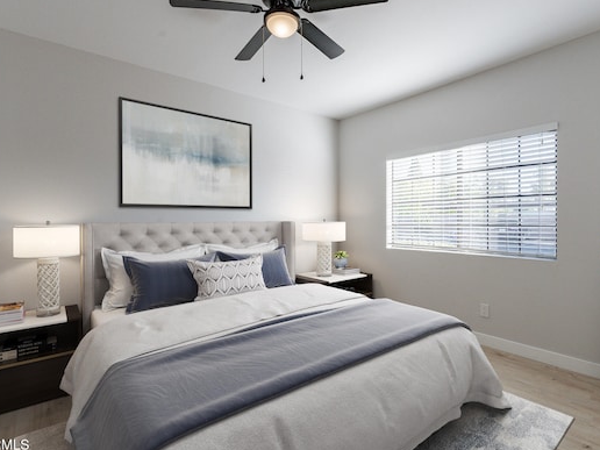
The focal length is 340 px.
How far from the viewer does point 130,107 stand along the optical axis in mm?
3078

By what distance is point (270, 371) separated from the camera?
145 centimetres

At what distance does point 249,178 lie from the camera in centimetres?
380

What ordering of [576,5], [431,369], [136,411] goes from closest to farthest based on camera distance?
1. [136,411]
2. [431,369]
3. [576,5]

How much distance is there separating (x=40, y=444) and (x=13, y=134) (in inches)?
84.4

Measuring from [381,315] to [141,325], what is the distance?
1469mm

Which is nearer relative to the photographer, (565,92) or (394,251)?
(565,92)

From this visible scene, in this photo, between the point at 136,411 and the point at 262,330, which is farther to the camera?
the point at 262,330

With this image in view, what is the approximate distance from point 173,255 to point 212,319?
110 centimetres

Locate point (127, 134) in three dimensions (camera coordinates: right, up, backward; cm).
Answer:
(-153, 81, -307)

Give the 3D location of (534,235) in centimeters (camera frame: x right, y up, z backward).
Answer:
(209, -9, -289)

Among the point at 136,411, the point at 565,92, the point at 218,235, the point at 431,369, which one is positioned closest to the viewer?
the point at 136,411

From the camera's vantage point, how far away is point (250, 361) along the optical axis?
1.55m

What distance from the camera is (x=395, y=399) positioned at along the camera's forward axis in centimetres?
153

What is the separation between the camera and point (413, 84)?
3.43 meters

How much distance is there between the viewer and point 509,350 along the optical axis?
9.92ft

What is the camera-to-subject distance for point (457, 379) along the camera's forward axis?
1.84m

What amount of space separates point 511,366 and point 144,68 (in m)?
4.16

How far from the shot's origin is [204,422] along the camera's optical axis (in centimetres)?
115

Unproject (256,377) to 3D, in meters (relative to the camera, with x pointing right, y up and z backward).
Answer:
(-0.18, -0.63, -1.41)

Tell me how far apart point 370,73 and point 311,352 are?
2.68 m

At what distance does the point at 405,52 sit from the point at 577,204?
1.87 metres

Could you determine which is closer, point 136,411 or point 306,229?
point 136,411
